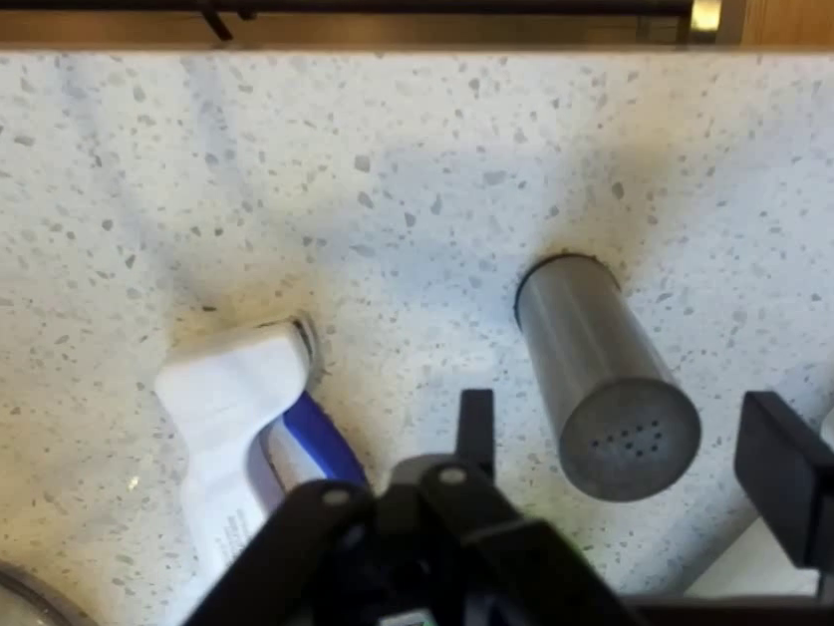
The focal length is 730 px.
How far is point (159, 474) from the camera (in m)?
0.247
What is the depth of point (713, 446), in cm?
25.9
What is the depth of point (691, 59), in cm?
20.1
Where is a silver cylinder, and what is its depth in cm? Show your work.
Position in the image: (620, 409)
Edge pixels: (542, 394), (660, 358)
Apparent span = √((660 − 542)² + (394 − 358)²) = 123 px
Real span ≈ 2.8 cm
Distance from the camera = focal length × real span ÷ apparent span = 730 × 2.8 ÷ 123 = 16.6 cm
